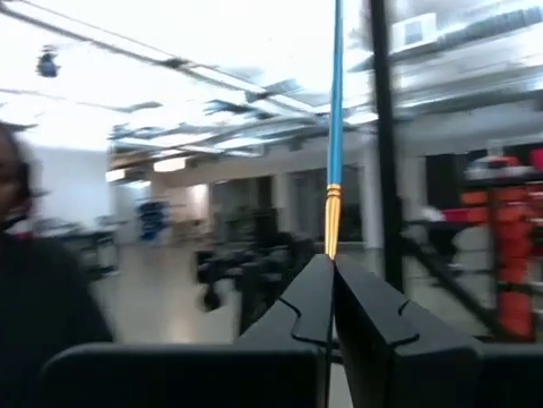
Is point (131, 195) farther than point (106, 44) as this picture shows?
Yes

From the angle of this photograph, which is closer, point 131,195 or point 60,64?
point 60,64

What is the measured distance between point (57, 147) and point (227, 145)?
2.291 metres

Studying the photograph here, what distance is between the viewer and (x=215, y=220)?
573.1cm

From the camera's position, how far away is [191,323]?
12.207 feet

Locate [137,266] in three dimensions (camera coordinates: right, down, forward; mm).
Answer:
(-1978, 934, 5528)

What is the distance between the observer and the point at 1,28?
10.946 ft

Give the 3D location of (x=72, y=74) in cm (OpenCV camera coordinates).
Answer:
(-216.5, -141.6, 411.9)

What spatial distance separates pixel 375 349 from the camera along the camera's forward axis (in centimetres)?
6.5

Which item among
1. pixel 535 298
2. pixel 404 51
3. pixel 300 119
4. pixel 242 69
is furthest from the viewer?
pixel 300 119

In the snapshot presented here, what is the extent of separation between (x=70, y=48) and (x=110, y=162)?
198.5 centimetres

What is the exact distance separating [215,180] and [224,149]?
50.8cm

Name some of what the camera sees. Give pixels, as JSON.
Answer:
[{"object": "thin blue brush", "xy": [335, 102]}]

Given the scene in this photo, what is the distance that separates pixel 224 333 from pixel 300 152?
121.44 inches

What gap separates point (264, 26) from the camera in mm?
3547

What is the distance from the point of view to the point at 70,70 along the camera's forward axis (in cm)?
406.7

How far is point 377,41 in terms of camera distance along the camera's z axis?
593 mm

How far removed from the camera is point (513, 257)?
219.6cm
